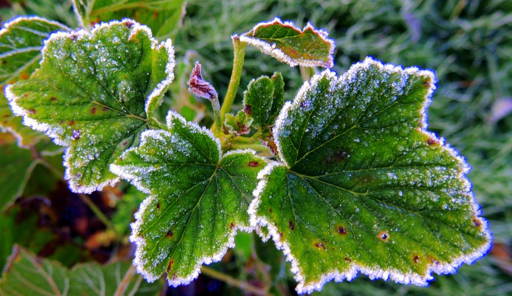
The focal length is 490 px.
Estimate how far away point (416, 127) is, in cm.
11.6
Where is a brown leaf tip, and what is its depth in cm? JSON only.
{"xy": [201, 85], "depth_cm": 11.6}
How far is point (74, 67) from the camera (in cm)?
12.1
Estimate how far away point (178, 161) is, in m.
0.114
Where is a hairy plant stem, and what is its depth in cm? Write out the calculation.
Position in the image: (234, 77)
Edge pixels: (221, 129), (239, 37)
Span in pixels = √((239 - 221)² + (129 - 37)²) = 94 px
Actual span ≈ 2.4 cm
Distance = focal length × actual span / span in pixels = 490 × 2.4 / 94 = 12.5 cm
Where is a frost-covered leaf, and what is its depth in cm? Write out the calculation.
Position in the image: (368, 183)
Edge pixels: (302, 87), (431, 277)
Span in pixels = √((431 - 302)² + (277 - 87)²) = 230 px
Actual span ≈ 5.4 cm
Distance = focal length × actual span / span in pixels = 490 × 5.4 / 230 = 11.5 cm
